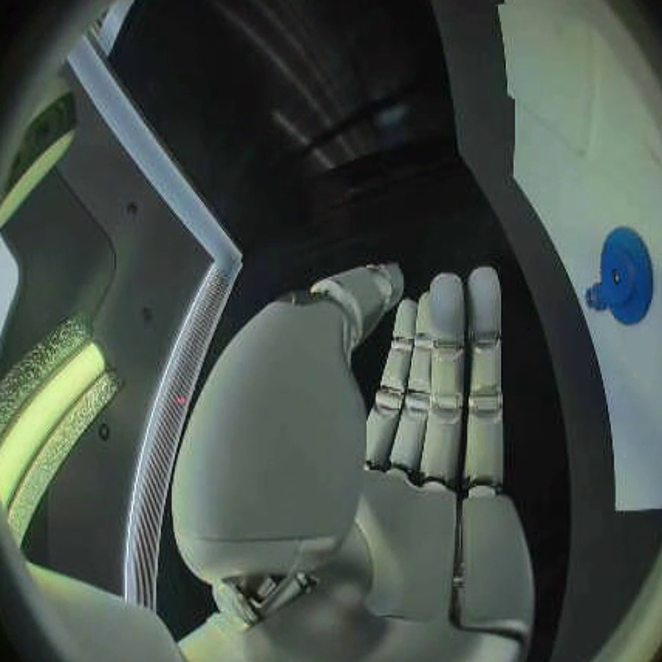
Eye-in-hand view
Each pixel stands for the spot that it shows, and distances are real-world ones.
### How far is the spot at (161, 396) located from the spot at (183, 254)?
0.89 metres

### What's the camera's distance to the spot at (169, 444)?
1.19 metres

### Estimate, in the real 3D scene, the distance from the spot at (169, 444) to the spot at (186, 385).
0.38 metres

